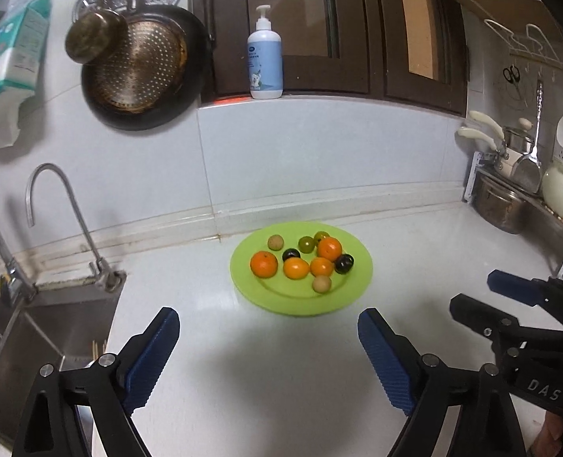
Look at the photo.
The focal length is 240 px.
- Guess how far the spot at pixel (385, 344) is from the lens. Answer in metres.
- ~0.078 metres
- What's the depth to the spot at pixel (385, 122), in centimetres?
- ~43.9 centimetres
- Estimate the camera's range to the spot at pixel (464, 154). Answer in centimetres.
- ~53.3 centimetres
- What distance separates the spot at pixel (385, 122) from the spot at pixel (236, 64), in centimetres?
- ~31.6 centimetres
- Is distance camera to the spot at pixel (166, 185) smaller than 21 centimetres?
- no
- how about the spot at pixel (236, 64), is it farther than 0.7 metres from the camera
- no
